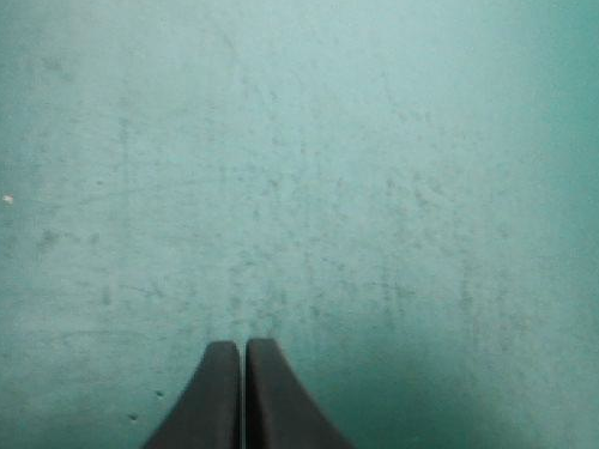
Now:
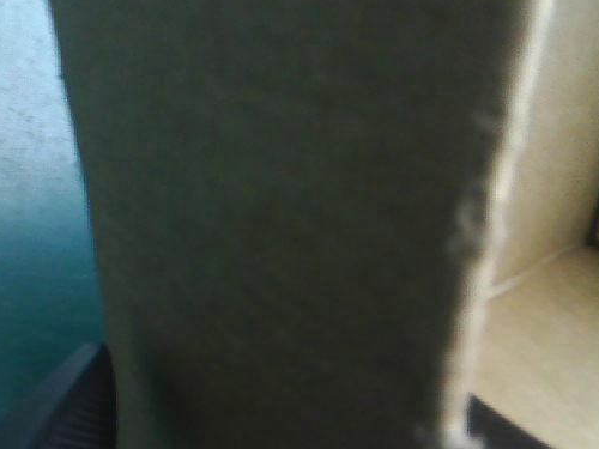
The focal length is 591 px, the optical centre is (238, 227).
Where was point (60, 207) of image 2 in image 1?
[386, 362]
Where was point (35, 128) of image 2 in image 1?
[348, 278]
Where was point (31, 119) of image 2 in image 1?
[344, 268]
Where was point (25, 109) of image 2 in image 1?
[337, 259]
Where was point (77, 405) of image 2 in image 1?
on the gripper
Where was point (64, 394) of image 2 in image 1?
on the gripper
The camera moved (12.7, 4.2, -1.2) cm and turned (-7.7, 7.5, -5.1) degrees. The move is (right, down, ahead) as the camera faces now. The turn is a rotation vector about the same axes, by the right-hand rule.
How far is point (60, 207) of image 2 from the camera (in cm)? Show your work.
Same point in image 1: (386, 362)
Lens distortion: small
With the camera's turn undone = (386, 362) rotated by (7.7, -7.5, 5.1) degrees = (295, 287)
Parallax in x = 295 − 60 = 235 px
Pixels from centre = 295 − 238 = 57 px
Depth = (focal length × move right − pixels from centre × move ahead) / parallax = (591 × 12.7 − 57 × (-1.2)) / 235 = (7505.7 − (-68.4)) / 235 = 7574.1 / 235 = 32.2 cm
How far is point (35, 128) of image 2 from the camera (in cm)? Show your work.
Same point in image 1: (348, 278)
Lens distortion: small
With the camera's turn undone = (348, 278) rotated by (7.7, -7.5, 5.1) degrees = (268, 204)
Parallax in x = 268 − 35 = 233 px
Pixels from centre = 268 − 238 = 30 px
Depth = (focal length × move right − pixels from centre × move ahead) / parallax = (591 × 12.7 − 30 × (-1.2)) / 233 = (7505.7 − (-36)) / 233 = 7541.7 / 233 = 32.4 cm
